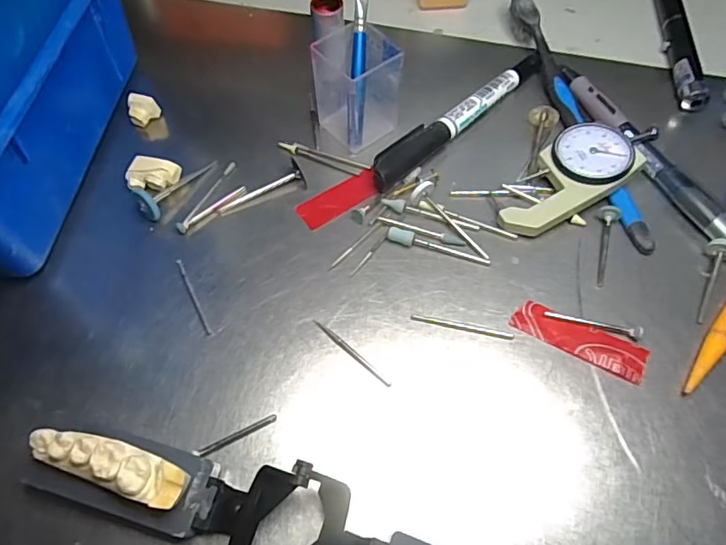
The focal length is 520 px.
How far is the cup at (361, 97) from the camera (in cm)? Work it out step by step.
Opposite edges: (351, 23), (351, 154)
Real span parallel to the image plane ≈ 6.7 cm
Span in pixels = 154 - 23 = 131 px
Depth = focal length * real span / span in pixels = 520 * 6.7 / 131 = 26.6 cm
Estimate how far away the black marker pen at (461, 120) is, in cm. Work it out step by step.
Opposite edges: (374, 179), (538, 55)
Real span parallel to the image plane ≈ 11.1 cm
Span in pixels = sqrt((538 - 374)^2 + (179 - 55)^2) = 206 px
Depth = focal length * real span / span in pixels = 520 * 11.1 / 206 = 28.0 cm
